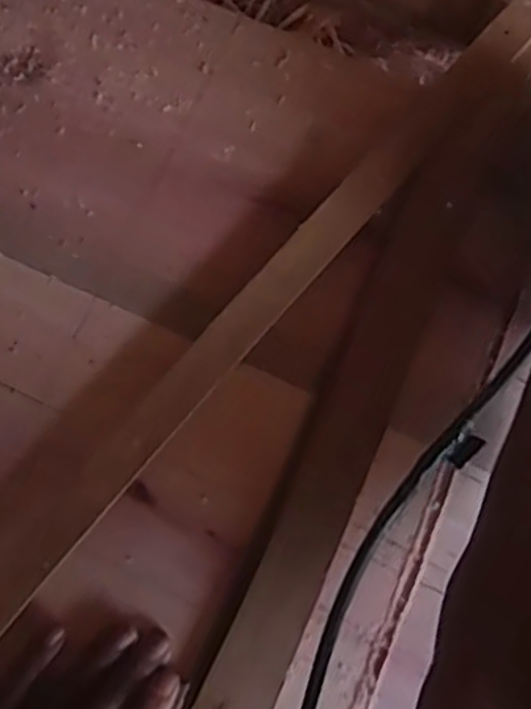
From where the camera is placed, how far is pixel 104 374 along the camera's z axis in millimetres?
512

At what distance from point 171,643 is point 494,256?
300mm

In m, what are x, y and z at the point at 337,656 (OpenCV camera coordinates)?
(0.040, 0.170, 0.493)

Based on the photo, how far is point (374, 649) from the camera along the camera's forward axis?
1.617 feet

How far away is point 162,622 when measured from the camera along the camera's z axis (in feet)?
1.61

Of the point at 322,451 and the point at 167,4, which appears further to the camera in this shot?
the point at 167,4

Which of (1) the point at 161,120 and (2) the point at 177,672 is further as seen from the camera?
(1) the point at 161,120

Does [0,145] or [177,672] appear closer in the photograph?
[177,672]

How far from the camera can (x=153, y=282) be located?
1.726ft

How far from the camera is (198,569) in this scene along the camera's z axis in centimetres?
49.8

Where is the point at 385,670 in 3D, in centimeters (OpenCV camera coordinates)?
(6.7, 17.6, 49.0)

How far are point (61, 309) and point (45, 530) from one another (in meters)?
0.14

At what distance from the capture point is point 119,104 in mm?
549

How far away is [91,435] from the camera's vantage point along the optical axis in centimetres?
50.0

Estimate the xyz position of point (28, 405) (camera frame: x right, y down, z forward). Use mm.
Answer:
(-146, 31, 512)

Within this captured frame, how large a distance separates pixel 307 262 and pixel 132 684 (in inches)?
10.22

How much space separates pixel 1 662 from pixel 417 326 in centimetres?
30.8

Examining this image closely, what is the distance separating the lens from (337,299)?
1.739ft

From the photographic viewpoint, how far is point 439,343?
0.52 meters

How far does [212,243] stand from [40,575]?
0.735ft

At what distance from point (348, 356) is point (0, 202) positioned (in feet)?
0.81
